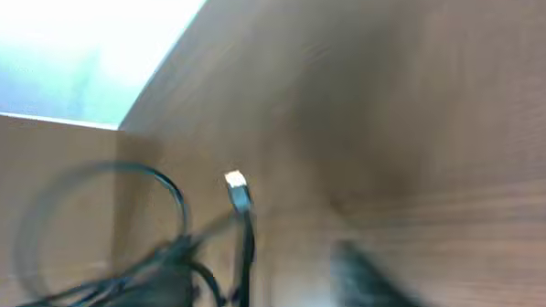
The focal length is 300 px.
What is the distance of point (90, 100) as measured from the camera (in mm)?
772

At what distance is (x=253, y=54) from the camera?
14.32 inches

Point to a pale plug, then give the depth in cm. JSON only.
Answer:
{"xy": [237, 190], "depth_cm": 36.0}

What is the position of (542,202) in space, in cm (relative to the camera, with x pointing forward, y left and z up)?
(14.5, -13.1, -2.4)

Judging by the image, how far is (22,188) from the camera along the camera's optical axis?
768mm

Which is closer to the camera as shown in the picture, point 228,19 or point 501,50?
point 501,50

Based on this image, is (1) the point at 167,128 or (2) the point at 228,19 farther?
(1) the point at 167,128

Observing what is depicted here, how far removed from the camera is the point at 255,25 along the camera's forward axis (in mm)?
366

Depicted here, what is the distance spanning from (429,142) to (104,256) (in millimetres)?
940

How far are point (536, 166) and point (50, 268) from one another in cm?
99.5

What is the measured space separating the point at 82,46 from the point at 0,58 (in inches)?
6.67

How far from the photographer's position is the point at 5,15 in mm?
480

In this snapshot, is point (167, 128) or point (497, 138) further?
point (167, 128)

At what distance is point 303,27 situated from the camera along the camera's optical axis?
11.63 inches

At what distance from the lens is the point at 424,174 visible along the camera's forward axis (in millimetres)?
191

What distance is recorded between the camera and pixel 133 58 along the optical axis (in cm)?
62.6

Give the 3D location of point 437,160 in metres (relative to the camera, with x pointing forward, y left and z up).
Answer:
(0.185, -0.102, -0.004)

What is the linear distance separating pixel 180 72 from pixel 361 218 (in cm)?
46.1
